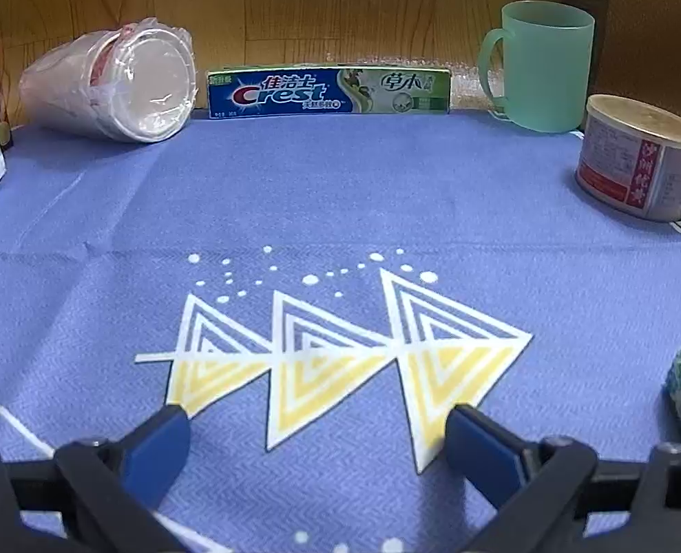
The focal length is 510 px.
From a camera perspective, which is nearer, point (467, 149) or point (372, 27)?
point (467, 149)

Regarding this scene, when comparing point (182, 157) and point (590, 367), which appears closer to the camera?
point (590, 367)

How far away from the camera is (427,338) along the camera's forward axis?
19.3 centimetres

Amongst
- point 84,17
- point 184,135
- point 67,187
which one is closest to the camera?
point 67,187

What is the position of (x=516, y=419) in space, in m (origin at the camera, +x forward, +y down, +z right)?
(0.162, 0.048, 0.060)

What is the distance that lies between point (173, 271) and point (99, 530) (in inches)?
6.65

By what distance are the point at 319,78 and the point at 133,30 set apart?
0.153m

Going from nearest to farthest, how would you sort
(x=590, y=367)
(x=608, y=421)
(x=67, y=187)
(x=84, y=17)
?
(x=608, y=421) → (x=590, y=367) → (x=67, y=187) → (x=84, y=17)

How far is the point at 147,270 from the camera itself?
22.3 cm

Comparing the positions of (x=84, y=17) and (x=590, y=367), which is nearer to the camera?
(x=590, y=367)

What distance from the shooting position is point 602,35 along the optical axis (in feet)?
1.359

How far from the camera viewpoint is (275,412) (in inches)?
6.42

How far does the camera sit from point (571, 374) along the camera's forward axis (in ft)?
0.584

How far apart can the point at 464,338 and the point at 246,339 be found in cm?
8.3

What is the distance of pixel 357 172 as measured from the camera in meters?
0.305

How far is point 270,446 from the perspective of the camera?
15.3 centimetres

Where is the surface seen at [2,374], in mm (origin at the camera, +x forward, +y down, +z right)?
(166, 38, -132)

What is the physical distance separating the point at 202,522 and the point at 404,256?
148 millimetres

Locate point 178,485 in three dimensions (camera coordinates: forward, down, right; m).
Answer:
(0.140, 0.062, -0.048)

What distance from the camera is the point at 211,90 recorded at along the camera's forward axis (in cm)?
38.9

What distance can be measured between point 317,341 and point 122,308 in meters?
0.084

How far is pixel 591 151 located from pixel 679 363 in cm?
17.5

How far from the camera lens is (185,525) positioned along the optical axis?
0.130m
